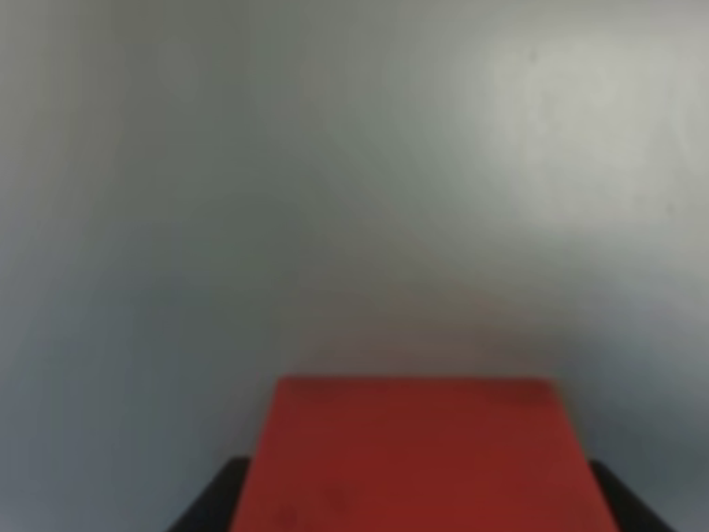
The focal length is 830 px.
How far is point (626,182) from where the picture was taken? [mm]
108 mm

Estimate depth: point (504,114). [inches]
4 in

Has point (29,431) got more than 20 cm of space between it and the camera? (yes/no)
no

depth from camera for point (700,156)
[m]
0.11 m

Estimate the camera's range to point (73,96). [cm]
11 cm

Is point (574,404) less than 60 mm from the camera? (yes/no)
no

